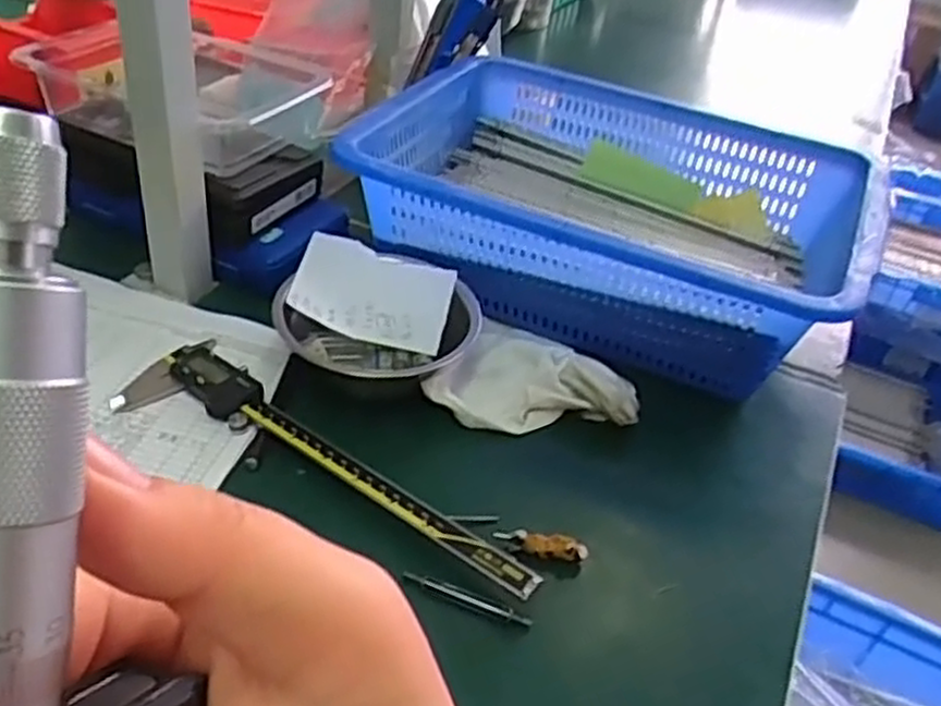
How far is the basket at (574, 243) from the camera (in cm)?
63.6
